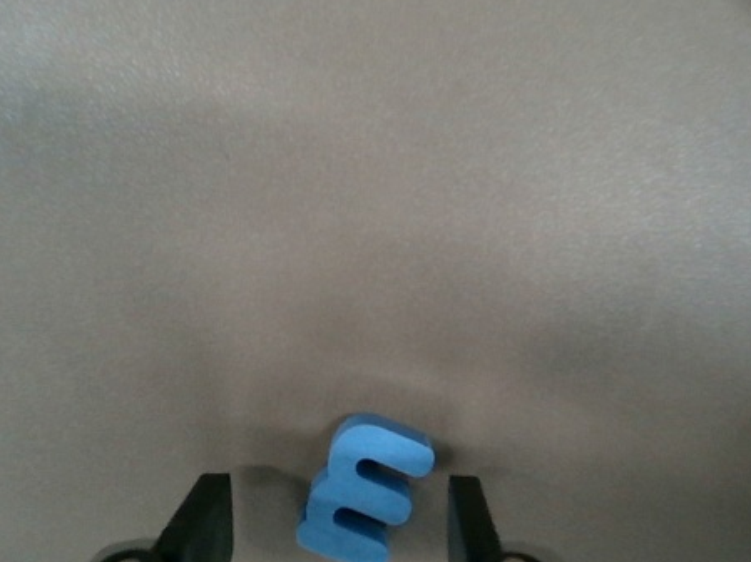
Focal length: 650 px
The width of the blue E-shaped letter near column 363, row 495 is 2.4 centimetres.
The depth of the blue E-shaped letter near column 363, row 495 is 15.5 centimetres.
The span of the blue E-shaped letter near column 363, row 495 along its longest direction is 3.7 centimetres.
